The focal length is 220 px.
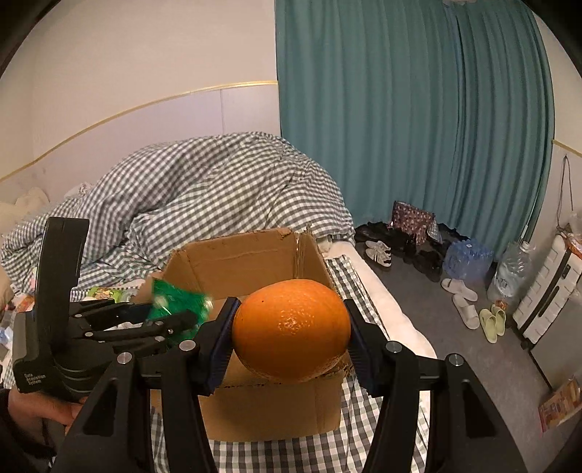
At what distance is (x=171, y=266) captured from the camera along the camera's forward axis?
355 mm

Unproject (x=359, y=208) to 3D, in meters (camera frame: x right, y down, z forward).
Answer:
(0.539, -0.278, 1.704)

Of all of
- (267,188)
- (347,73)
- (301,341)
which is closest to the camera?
(301,341)

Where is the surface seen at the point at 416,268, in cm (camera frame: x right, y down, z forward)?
(89.2, 17.5, 141.4)

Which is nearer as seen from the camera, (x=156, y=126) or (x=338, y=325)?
(x=338, y=325)

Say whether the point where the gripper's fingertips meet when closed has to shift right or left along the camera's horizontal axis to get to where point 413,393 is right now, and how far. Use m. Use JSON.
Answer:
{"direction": "right", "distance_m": 0.035}

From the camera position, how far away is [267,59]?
0.967 m

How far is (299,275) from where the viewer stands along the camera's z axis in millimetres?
448

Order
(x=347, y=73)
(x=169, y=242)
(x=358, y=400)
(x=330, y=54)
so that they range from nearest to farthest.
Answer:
(x=358, y=400)
(x=169, y=242)
(x=330, y=54)
(x=347, y=73)

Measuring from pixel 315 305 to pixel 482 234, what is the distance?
7.020ft

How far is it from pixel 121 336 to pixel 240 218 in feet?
1.377

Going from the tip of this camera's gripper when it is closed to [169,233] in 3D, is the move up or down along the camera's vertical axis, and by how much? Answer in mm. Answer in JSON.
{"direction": "up", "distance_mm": 61}

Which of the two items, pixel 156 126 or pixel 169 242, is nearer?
pixel 169 242

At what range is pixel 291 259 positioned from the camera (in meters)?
0.445

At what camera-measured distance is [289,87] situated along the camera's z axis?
1.118 m

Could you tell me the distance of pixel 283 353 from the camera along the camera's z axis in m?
0.082

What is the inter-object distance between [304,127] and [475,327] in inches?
62.94

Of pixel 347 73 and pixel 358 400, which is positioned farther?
pixel 347 73

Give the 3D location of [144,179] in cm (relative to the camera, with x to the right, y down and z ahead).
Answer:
(-35.2, -15.5, 44.3)

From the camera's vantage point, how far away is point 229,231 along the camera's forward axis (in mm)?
502

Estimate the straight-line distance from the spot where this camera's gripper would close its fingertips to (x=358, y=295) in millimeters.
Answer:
345

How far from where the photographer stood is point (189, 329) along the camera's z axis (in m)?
0.181

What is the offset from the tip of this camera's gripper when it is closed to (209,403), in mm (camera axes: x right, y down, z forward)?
(-80, 118, 37)

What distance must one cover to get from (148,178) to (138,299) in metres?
0.320

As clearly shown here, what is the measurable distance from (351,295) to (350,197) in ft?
4.330

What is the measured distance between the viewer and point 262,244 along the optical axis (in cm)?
41.7

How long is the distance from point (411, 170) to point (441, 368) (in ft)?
6.330
